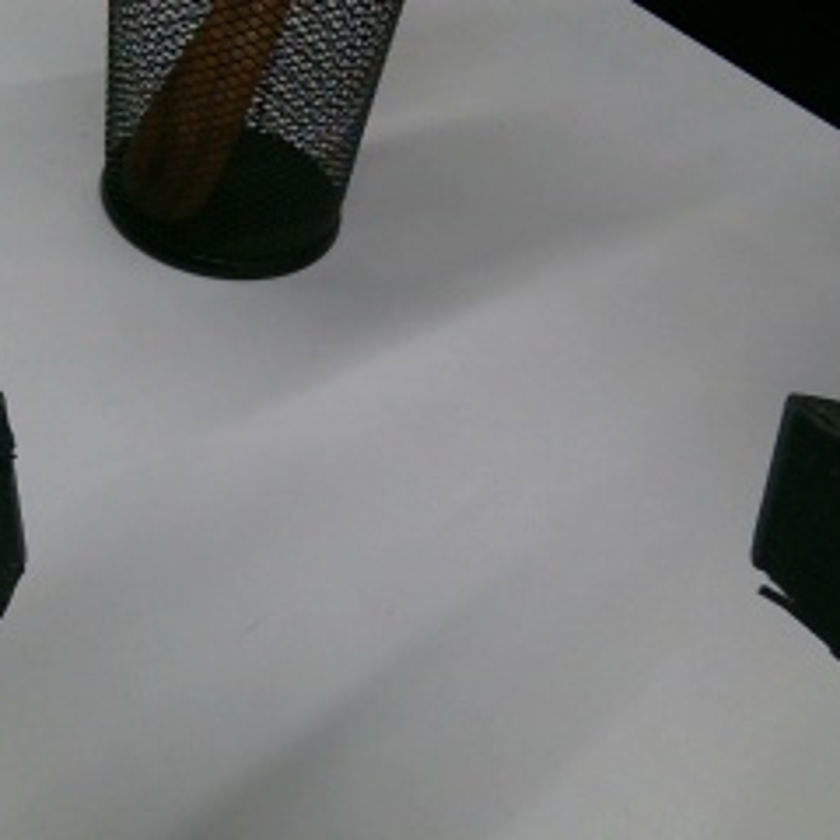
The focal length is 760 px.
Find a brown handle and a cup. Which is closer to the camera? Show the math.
Brown handle: pixel (201, 92), depth ≈ 19.9 cm
Cup: pixel (236, 194), depth ≈ 22.4 cm
Compare the depths: 19.9 < 22.4
Answer: brown handle
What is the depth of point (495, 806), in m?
0.161
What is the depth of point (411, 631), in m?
0.181
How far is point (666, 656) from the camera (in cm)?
19.4
